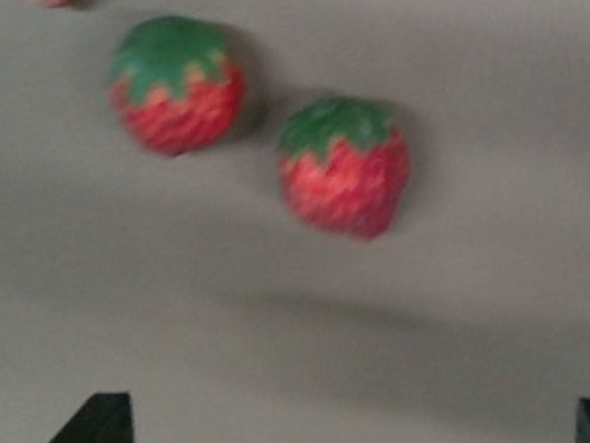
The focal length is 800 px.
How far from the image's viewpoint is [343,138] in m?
0.184

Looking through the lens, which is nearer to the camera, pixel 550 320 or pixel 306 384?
pixel 550 320

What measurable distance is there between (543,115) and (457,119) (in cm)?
2.2

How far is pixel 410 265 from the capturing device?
220 mm

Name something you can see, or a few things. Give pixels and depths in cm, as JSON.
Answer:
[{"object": "berries", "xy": [177, 85], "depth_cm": 18.4}]

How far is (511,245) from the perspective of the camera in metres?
0.212

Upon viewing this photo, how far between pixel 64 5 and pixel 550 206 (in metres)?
0.137

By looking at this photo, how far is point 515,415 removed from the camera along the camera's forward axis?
0.760ft

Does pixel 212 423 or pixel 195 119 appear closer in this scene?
pixel 195 119

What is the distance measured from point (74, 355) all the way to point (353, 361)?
3.25 inches

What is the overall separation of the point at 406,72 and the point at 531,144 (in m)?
0.038

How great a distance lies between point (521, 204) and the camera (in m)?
0.207

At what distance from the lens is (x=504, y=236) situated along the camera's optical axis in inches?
8.33

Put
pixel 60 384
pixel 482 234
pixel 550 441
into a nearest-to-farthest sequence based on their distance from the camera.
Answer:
pixel 482 234 < pixel 550 441 < pixel 60 384

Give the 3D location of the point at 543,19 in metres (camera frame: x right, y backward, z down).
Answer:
(0.061, -0.187, -0.050)

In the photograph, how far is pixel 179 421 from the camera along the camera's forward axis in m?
0.253

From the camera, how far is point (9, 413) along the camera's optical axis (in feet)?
0.863

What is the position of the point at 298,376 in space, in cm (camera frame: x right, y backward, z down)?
(0.2, -24.0, 4.5)
